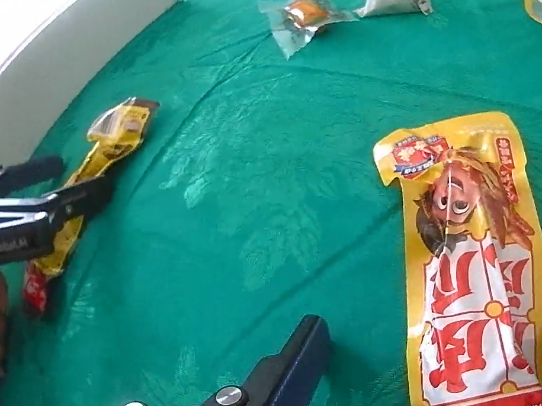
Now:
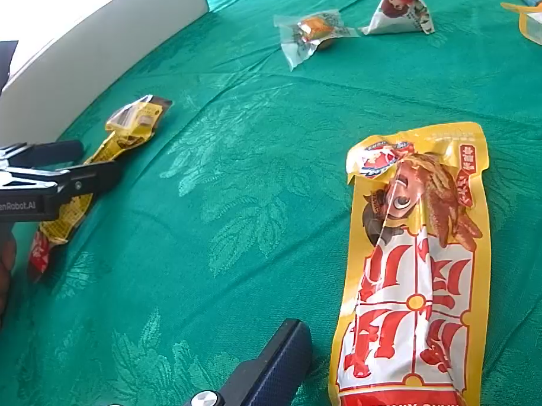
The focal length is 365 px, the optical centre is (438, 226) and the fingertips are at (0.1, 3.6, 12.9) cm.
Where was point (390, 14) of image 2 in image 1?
out of view
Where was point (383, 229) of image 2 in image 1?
[446, 236]
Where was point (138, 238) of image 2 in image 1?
[148, 261]
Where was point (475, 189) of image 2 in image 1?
[520, 185]
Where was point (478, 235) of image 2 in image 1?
[530, 232]
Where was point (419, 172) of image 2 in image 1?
[471, 173]
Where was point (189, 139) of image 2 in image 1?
[186, 143]
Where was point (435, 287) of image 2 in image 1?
[506, 291]
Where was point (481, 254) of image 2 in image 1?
[537, 252]
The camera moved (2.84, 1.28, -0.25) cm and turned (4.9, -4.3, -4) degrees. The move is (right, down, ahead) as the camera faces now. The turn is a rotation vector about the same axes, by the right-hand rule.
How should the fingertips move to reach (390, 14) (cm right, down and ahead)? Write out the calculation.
Same point in image 1: out of view, so can't triangulate
Depth ≈ 24.4 cm
Right of the camera ≈ -3.7 cm
Down from the camera ≈ -16.2 cm
Offset = (right, down, depth) − fingertips = (-3.7, -16.2, 24.4) − (0.1, 3.6, 12.9) = (-3.8, -19.8, 11.5) cm
If I closed now, would that point be between the fingertips? no
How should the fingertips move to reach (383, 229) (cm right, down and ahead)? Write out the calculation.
Same point in image 1: (446, 236)
Lens distortion: small
Without the rotation = (446, 236) rotated by (-4.9, 4.3, 4) degrees = (472, 269)
Shift in x = 472 − 383 = 89 px
Pixels from centre = 472 − 438 = 34 px
Depth = (focal length × move right − pixels from centre × move ahead) ÷ shift = (365 × 2.84 − 34 × (-0.25)) ÷ 89 = (1036.6 − (-8.5)) ÷ 89 = 1045.1 ÷ 89 = 11.7 cm
Right of the camera = (x − centre x) × depth ÷ focal length = (383 − 438) × 11.7 ÷ 365 = -1.8 cm
Down from the camera = (y − centre y) × depth ÷ focal length = (229 − 226) × 11.7 ÷ 365 = 0.1 cm
Offset = (right, down, depth) − fingertips = (-1.8, 0.1, 11.7) − (0.1, 3.6, 12.9) = (-1.9, -3.5, -1.2) cm
If I closed now, would that point be between the fingertips? no
